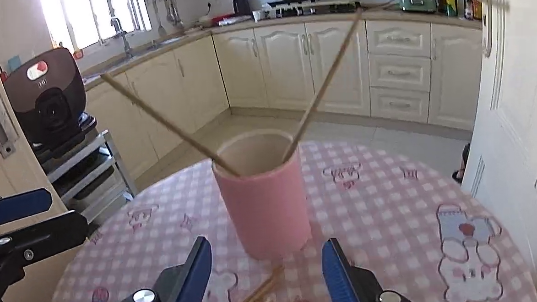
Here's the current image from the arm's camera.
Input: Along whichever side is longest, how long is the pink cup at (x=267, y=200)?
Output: 13.0 cm
